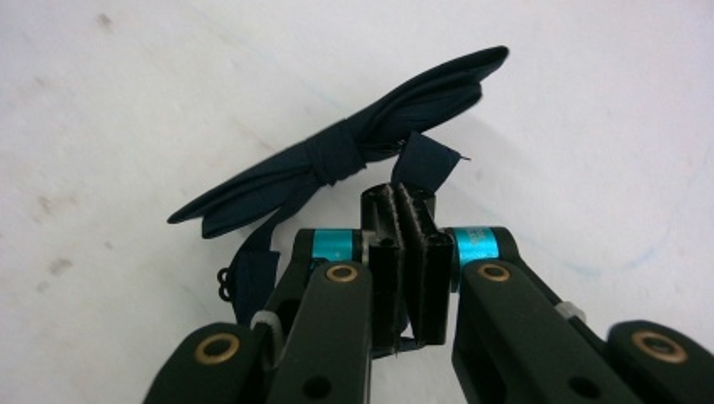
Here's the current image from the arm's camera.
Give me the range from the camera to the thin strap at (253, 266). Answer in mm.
114

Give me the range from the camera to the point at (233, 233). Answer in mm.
158

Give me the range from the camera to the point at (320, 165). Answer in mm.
107

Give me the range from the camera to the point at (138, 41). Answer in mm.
203

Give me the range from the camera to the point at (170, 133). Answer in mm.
178

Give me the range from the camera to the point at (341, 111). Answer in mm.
180

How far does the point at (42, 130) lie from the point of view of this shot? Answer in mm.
182

